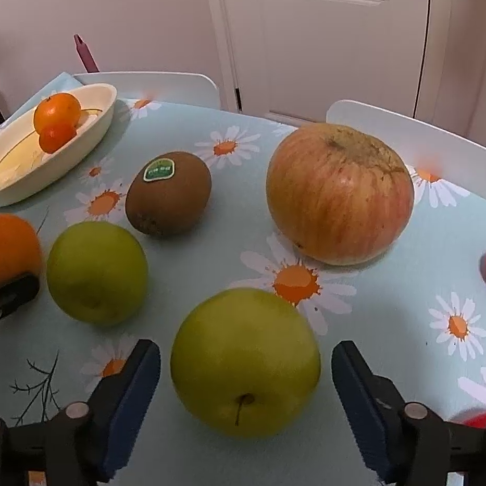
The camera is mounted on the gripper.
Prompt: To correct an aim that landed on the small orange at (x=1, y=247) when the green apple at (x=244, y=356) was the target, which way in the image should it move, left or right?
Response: right

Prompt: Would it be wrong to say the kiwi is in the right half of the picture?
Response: yes

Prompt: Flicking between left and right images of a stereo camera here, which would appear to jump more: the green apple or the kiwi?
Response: the green apple

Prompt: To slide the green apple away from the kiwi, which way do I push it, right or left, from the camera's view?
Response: right

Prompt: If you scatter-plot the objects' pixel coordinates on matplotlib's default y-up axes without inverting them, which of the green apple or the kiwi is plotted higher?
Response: the green apple

